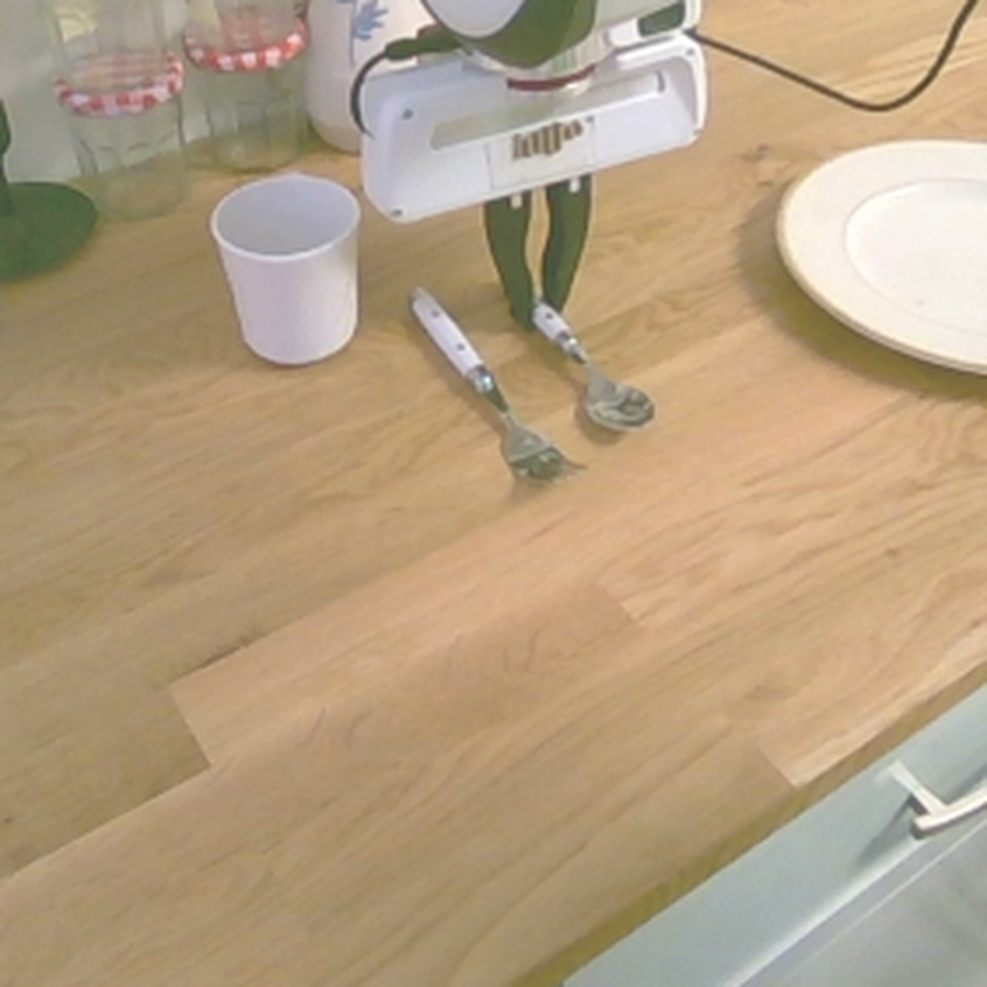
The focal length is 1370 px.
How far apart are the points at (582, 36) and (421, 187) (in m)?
0.18
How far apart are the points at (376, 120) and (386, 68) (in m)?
0.03
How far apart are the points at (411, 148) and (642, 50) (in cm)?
13.5
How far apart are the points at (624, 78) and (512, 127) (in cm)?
7.1
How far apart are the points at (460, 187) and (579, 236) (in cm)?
9.5
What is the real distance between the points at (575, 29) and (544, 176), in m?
0.20
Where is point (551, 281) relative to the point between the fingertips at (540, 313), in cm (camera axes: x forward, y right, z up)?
-0.6, 0.6, 1.9
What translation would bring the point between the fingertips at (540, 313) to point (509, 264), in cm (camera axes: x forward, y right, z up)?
-4.3, -2.0, 2.9
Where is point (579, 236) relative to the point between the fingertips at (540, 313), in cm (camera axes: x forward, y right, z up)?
-3.0, 2.1, 4.5
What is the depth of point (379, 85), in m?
0.70
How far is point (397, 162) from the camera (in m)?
0.71
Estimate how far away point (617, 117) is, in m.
0.76
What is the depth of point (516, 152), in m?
0.74
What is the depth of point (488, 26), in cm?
55.5
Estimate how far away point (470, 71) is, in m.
0.71
